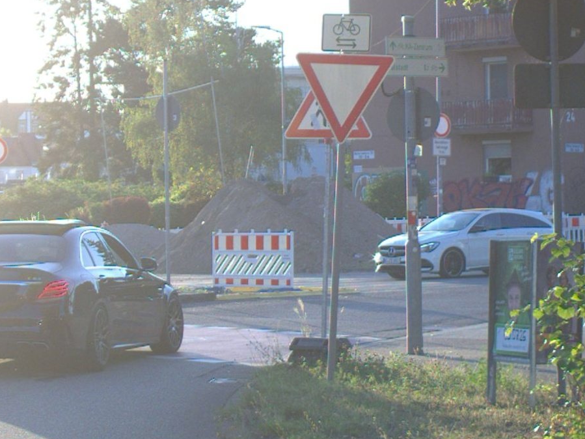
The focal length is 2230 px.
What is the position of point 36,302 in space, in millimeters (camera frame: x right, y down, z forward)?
(-2336, 750, 20243)

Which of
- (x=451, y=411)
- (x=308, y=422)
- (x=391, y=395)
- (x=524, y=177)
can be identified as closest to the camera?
(x=308, y=422)

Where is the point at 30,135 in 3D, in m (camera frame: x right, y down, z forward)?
(-5.51, -1.77, 46.82)

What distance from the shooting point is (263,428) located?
48.8 ft

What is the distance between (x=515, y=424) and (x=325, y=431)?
1.48m

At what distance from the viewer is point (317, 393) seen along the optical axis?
56.7 feet

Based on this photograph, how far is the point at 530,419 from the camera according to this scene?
15.5 m

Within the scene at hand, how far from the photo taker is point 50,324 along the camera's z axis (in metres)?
20.1

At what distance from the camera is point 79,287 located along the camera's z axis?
66.5 feet

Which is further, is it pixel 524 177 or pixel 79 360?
pixel 524 177

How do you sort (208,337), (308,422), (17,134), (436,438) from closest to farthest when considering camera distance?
1. (436,438)
2. (308,422)
3. (208,337)
4. (17,134)

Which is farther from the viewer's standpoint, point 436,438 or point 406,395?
point 406,395

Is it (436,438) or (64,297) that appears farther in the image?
(64,297)

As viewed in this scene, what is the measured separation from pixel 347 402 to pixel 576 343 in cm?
341

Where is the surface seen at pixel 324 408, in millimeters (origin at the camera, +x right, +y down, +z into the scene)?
(224, 1327, 15837)

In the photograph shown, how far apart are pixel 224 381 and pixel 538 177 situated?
55.1 meters

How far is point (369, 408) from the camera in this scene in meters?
16.1

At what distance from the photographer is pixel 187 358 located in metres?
23.5

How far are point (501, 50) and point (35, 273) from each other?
56522 mm

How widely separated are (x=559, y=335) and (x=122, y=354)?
8431 mm

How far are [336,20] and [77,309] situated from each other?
4195 millimetres

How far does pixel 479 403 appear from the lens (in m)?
16.7

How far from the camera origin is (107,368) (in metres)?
20.9
